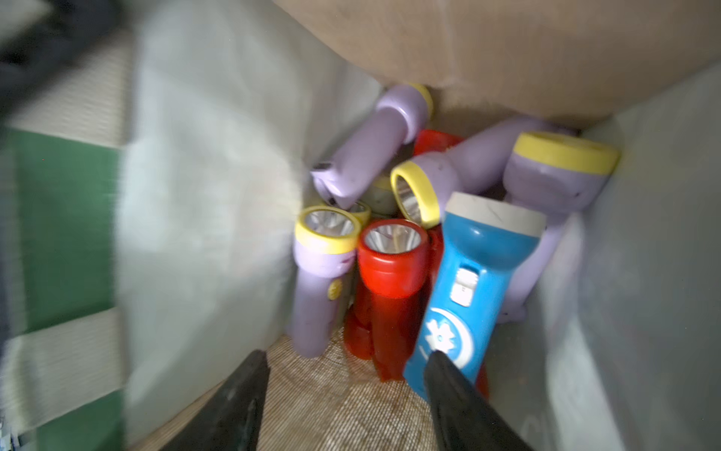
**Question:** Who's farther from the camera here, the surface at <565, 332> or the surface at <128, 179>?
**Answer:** the surface at <565, 332>

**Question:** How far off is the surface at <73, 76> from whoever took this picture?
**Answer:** 8.1 cm

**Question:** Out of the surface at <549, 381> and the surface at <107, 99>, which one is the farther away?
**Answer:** the surface at <549, 381>

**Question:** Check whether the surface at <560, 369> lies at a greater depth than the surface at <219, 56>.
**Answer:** yes

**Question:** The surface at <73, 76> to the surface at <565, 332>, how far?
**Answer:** 23.8 cm

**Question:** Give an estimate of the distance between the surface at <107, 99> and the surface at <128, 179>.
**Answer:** 2.9 cm

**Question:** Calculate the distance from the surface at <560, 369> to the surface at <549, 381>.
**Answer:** 1.1 cm

